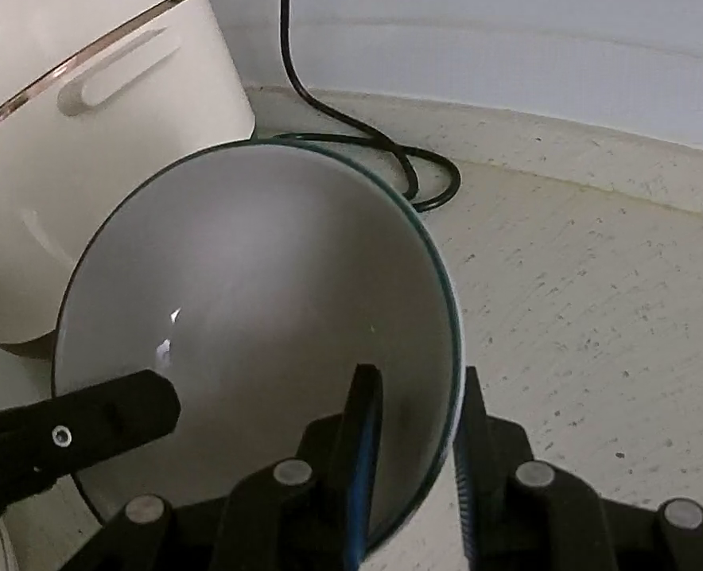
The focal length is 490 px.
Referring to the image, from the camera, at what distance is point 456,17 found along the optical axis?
27.3 centimetres

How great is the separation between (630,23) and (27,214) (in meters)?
0.34

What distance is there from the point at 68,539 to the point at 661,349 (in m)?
0.31

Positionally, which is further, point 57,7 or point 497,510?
point 57,7

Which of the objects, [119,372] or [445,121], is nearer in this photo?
[119,372]

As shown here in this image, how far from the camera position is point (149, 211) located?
0.461 feet

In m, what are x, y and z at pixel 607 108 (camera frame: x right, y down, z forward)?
(0.156, -0.110, 0.256)

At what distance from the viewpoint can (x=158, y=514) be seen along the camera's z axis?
71mm

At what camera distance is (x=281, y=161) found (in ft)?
0.42

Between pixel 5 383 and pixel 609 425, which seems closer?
pixel 609 425

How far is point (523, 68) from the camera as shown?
0.27 meters

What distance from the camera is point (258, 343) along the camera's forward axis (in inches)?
5.90

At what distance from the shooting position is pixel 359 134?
0.37 metres

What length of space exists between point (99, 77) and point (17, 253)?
102mm

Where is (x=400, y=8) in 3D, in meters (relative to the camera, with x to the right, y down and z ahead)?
(0.029, -0.187, 0.289)

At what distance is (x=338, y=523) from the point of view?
72 mm

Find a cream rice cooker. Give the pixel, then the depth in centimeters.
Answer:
[51, 118], 20.0 centimeters

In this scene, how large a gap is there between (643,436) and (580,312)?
72mm
